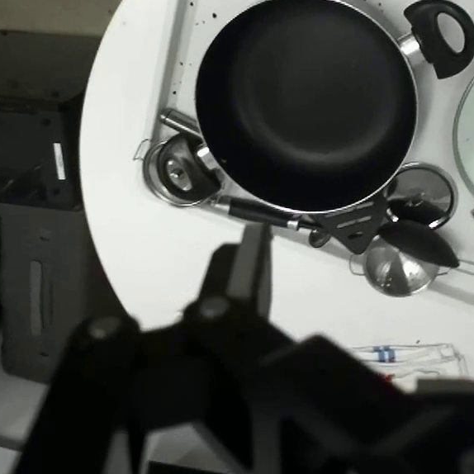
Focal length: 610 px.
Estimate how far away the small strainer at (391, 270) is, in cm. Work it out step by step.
Real size ≈ 6.5 cm
Opposite edges: (382, 293), (400, 251)
Size in the image = √((400 − 382)² + (293 − 251)²) = 46 px
Depth = focal length × real size / size in the image = 610 × 6.5 / 46 = 86.2 cm
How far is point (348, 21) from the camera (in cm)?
69.9
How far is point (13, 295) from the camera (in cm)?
165.0
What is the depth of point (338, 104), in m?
0.757
